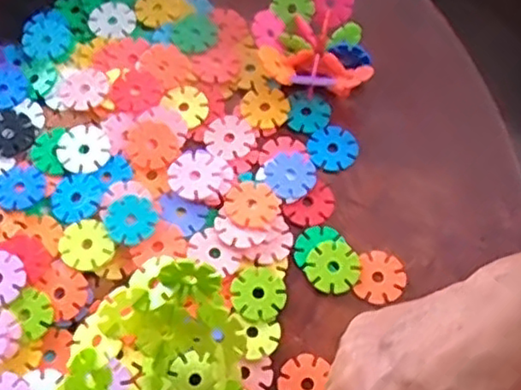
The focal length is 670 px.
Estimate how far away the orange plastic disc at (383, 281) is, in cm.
38.9
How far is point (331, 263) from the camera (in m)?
0.389
